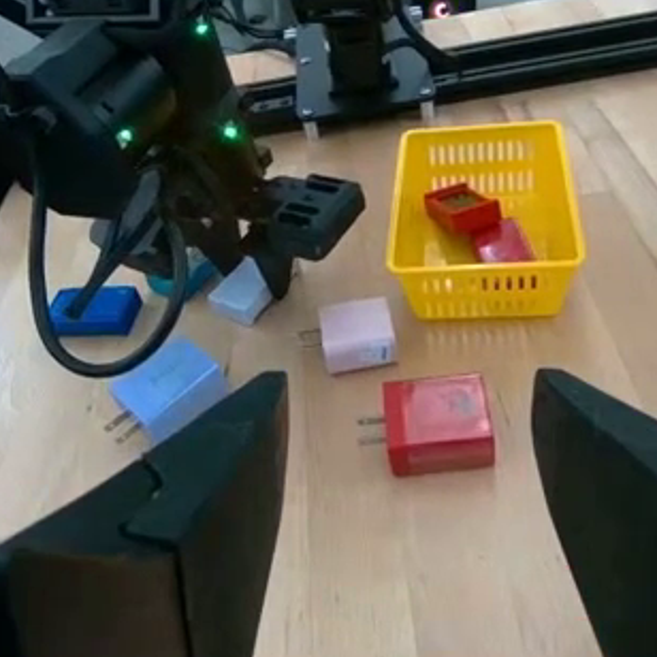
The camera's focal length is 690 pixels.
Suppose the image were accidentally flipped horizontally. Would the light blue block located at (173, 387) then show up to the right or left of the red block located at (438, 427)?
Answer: right
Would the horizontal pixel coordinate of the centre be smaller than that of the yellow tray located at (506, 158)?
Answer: yes
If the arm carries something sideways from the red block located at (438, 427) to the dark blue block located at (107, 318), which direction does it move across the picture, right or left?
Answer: left
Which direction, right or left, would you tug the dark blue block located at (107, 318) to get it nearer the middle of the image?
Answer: right
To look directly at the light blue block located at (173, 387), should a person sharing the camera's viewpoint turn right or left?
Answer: left
